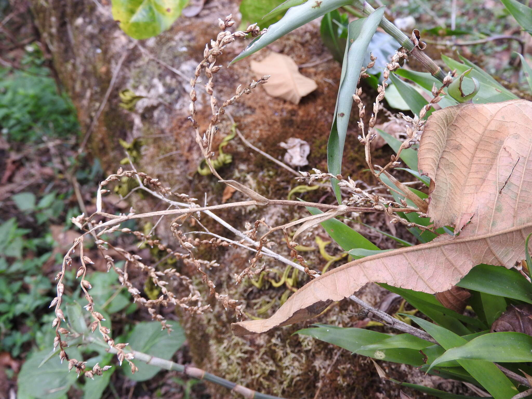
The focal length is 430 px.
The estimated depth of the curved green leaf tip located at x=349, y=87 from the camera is 10.6 in.
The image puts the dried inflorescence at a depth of 11.3 in.
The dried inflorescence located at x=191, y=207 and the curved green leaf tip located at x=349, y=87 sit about 5.0 in from each other.
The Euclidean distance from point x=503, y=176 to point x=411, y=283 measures 3.4 in.
